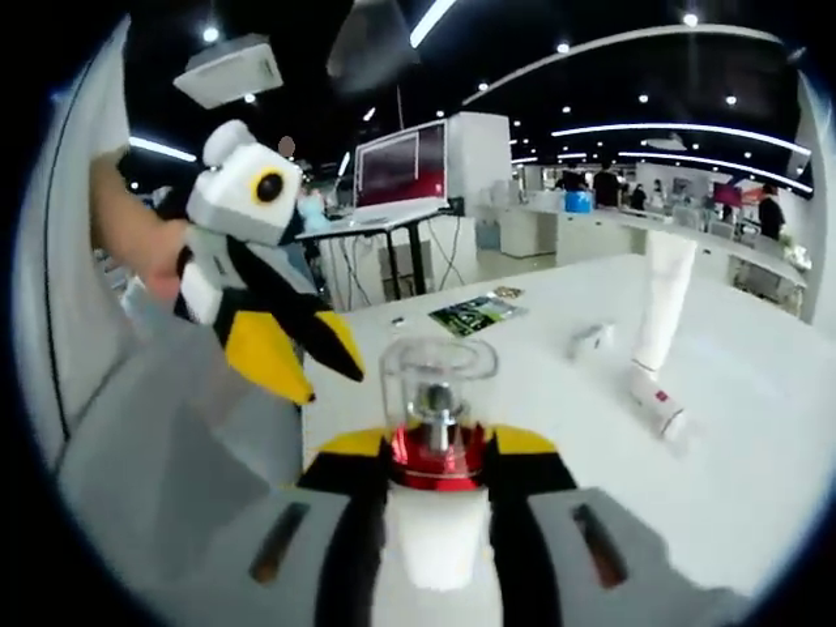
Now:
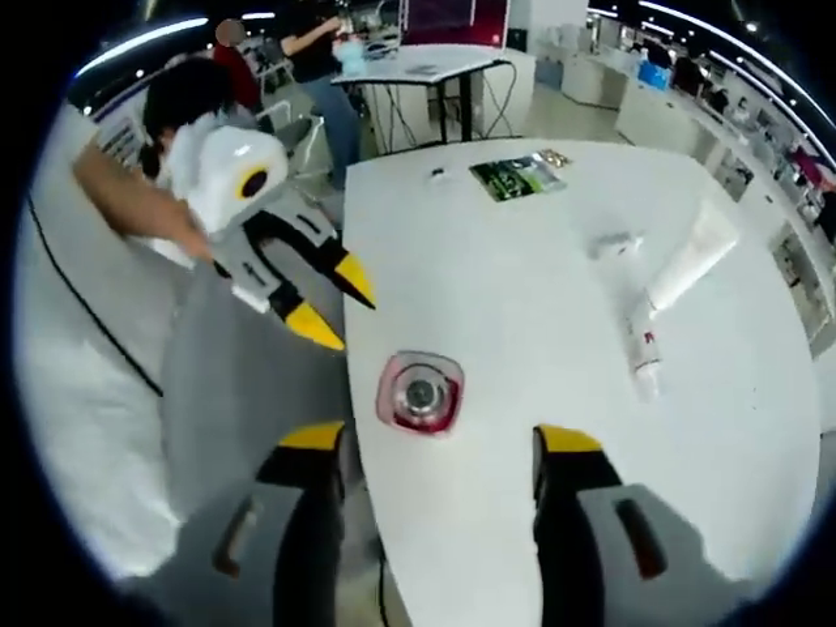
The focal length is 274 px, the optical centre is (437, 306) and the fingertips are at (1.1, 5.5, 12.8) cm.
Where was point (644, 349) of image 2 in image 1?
[661, 409]
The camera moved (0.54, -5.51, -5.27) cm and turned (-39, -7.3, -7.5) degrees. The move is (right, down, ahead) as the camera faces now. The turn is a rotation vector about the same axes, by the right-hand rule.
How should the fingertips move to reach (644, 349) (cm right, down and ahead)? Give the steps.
Same point in image 1: (661, 409)
Lens distortion: too large to triangulate
Depth by eye ≈ 25.1 cm
Right of the camera ≈ 24.3 cm
Down from the camera ≈ 5.0 cm
From the fingertips = (right, down, depth) − fingertips = (24.3, 5.0, 25.1) − (1.1, 5.5, 12.8) = (23.2, -0.5, 12.3) cm
Between the fingers? no
